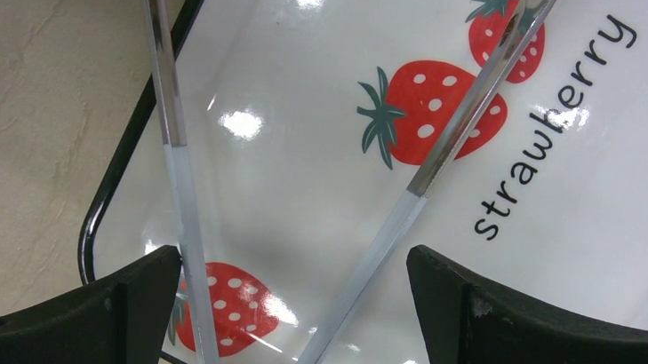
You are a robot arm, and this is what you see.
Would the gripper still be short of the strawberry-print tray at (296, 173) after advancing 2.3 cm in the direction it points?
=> yes
